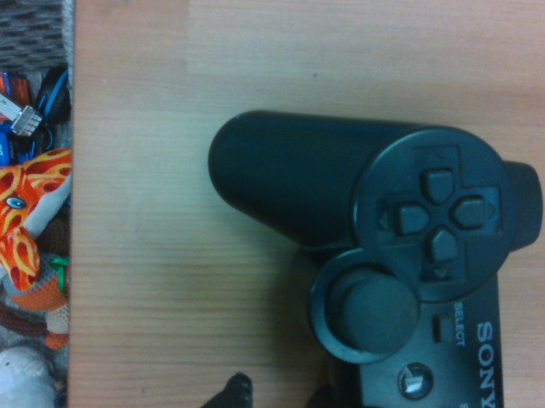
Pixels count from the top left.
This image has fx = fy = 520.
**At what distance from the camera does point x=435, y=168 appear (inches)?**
5.2

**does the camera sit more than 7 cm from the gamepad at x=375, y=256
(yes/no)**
yes

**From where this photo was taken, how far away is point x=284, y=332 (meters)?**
0.177

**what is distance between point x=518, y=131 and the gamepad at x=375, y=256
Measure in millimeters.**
81

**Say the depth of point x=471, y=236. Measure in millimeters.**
135

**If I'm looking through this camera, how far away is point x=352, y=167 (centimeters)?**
13.1

